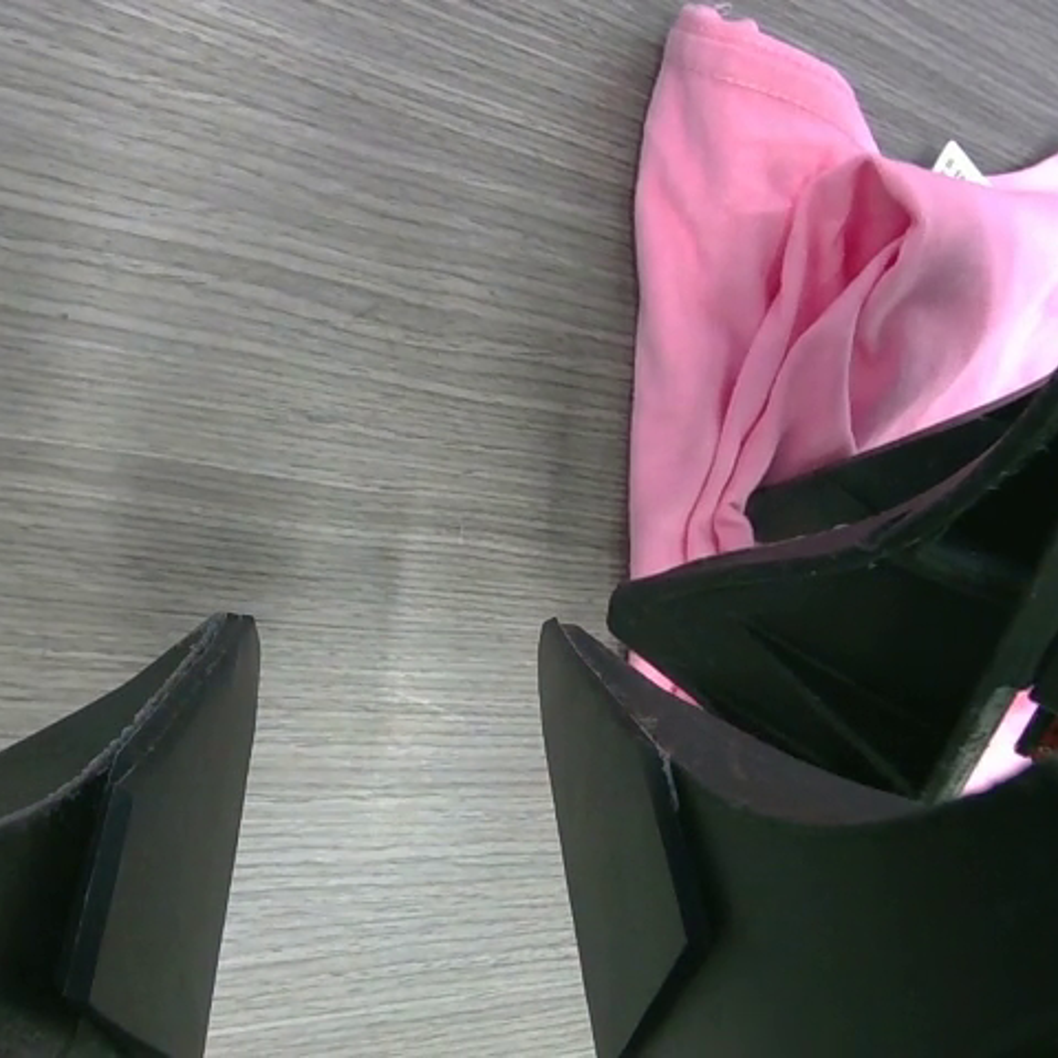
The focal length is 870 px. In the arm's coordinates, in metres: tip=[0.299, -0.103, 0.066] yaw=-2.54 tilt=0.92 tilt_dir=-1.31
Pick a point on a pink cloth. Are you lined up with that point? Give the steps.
Pink cloth: at (843, 296)
Spot straight below the gripper: (304, 607)
Gap right in the image ≈ 0.117 m
Gap up in the image ≈ 0.073 m
Image right, in the arm's axes = (cos(yaw), sin(yaw)) = (cos(-2.54), sin(-2.54)) = (-0.824, -0.566)
Image up, in the arm's axes = (-sin(yaw), cos(yaw)) = (0.566, -0.824)
Move = gap right × image right + gap up × image up = 0.117 × (-0.824, -0.566) + 0.073 × (0.566, -0.824) = (-0.055, -0.126) m
New position = tip + move = (0.299, -0.103) + (-0.055, -0.126) = (0.244, -0.229) m
Distance to move = √((-0.055)² + (-0.126)²) = 0.137 m
Lined up (within 0.02 m)? 0.137 ≥ 0.02, so no
